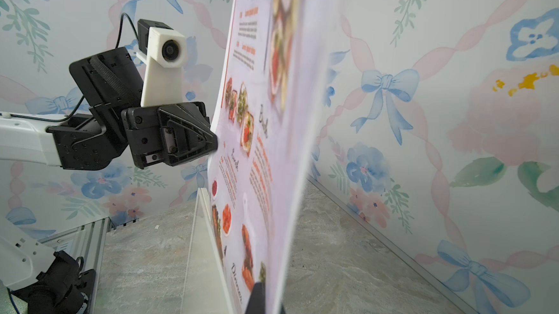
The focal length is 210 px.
Q: Would the gripper still be short of the menu after advancing 2 inches in the direction it points? Reply YES or NO.
A: YES
